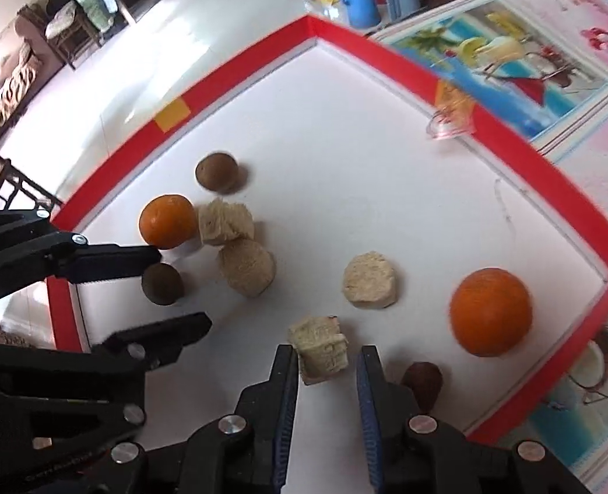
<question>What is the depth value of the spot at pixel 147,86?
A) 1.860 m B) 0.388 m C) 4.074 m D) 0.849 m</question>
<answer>A</answer>
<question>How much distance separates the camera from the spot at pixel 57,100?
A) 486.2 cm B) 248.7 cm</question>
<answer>B</answer>
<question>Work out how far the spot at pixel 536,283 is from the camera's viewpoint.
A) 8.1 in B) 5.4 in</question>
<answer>B</answer>
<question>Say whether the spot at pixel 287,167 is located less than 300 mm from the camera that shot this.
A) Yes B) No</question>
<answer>A</answer>
